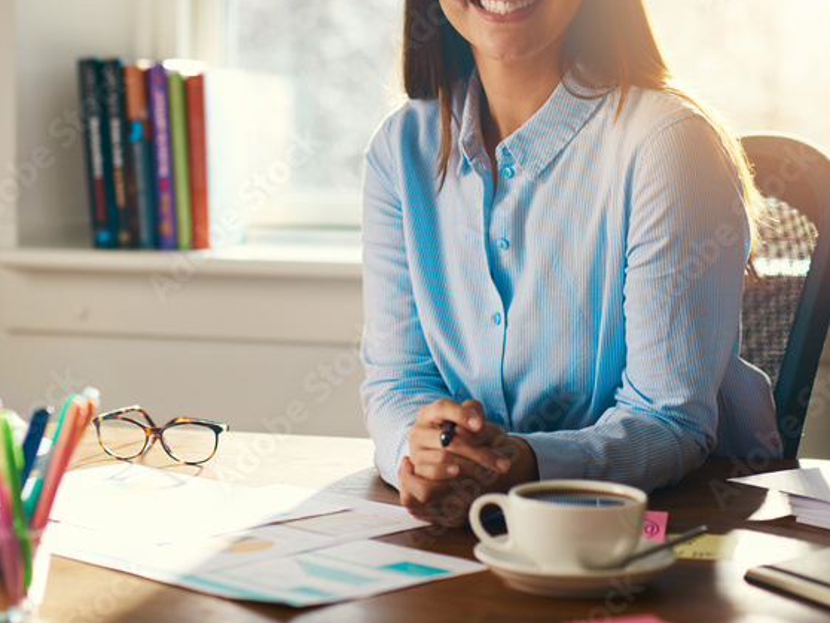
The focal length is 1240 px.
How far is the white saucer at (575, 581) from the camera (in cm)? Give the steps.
Edge pixels: (474, 554), (674, 564)
Actual span: about 13.5 cm
Span in the image = sqrt((674 - 474)^2 + (564 - 554)^2) = 200 px
Distance from the camera = focal length * actual span / span in the image = 1240 * 13.5 / 200 = 83.7 cm
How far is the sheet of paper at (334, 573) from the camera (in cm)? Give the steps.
Edge pixels: (145, 575), (482, 568)
Actual span: about 23.9 cm
Span in the image = sqrt((482 - 145)^2 + (575 - 568)^2) = 337 px
Distance from the camera = focal length * actual span / span in the image = 1240 * 23.9 / 337 = 87.9 cm
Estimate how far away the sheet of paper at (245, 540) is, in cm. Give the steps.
Edge pixels: (61, 555), (416, 519)
Actual span: about 27.7 cm
Span in the image = sqrt((416 - 61)^2 + (555 - 519)^2) = 357 px
Distance from the camera = focal length * actual span / span in the image = 1240 * 27.7 / 357 = 96.2 cm
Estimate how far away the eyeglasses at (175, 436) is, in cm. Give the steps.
Edge pixels: (91, 421), (226, 429)
Actual span: about 14.2 cm
Span in the image = sqrt((226 - 91)^2 + (429 - 421)^2) = 135 px
Distance from the camera = focal length * actual span / span in the image = 1240 * 14.2 / 135 = 130.4 cm
